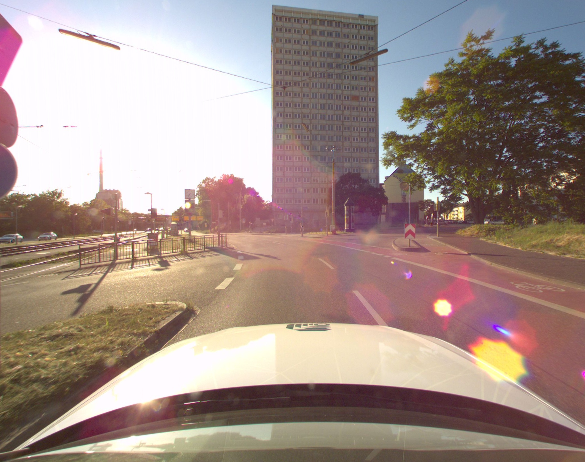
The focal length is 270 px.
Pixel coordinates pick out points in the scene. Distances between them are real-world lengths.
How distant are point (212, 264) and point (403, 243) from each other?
34.0 feet

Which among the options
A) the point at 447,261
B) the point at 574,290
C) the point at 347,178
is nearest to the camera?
the point at 574,290

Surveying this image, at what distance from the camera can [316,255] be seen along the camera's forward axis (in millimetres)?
12585

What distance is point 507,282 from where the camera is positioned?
20.2 feet

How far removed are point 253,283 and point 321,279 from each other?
185 centimetres

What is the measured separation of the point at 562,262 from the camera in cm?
763

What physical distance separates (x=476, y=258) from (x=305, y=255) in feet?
23.0

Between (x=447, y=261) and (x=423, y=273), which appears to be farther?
(x=447, y=261)

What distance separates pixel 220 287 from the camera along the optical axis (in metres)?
6.75

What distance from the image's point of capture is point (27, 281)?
30.0ft

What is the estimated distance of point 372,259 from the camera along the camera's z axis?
10632 mm

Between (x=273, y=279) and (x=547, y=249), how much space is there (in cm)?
1090

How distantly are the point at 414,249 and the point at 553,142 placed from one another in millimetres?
19718

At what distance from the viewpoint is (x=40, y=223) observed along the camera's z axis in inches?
2899

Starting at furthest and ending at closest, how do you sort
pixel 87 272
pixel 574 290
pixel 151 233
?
1. pixel 151 233
2. pixel 87 272
3. pixel 574 290

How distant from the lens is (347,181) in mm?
57637

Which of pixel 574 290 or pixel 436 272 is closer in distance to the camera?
pixel 574 290

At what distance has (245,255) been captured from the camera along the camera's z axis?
14.2 m

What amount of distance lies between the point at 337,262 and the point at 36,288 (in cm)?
941

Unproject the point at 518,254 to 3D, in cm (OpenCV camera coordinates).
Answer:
(855, 86, 971)

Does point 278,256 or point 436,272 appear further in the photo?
point 278,256

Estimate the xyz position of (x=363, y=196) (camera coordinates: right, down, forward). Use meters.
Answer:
(13.68, -6.67, 50.32)

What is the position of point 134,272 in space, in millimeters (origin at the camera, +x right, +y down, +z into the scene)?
(-5749, 1473, 10069)
